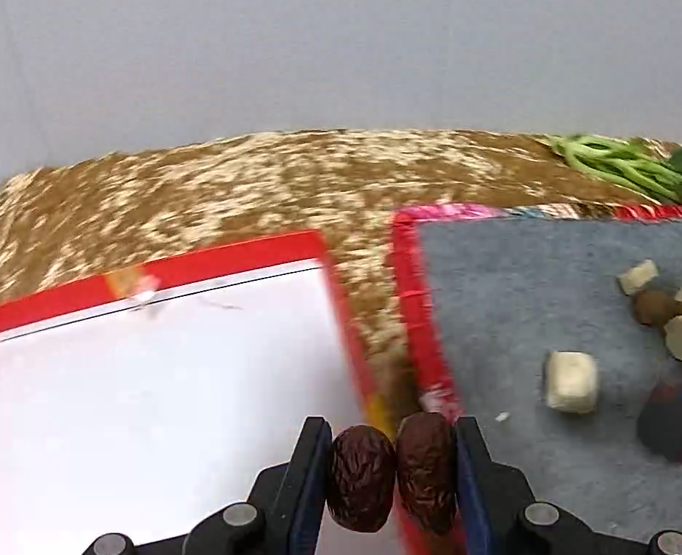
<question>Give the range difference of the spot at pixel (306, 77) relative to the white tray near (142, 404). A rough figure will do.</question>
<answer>14 centimetres</answer>
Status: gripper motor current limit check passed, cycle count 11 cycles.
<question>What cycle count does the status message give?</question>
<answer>The status message gives a cycle count of 11 cycles.</answer>
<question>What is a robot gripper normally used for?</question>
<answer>It is normally used for grasping and moving objects.</answer>
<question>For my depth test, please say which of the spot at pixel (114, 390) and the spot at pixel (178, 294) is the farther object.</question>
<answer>the spot at pixel (178, 294)</answer>
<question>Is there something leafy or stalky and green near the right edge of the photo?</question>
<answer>Yes, there is.</answer>
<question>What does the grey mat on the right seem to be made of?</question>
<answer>It seems to be made of felt or a similar fabric.</answer>
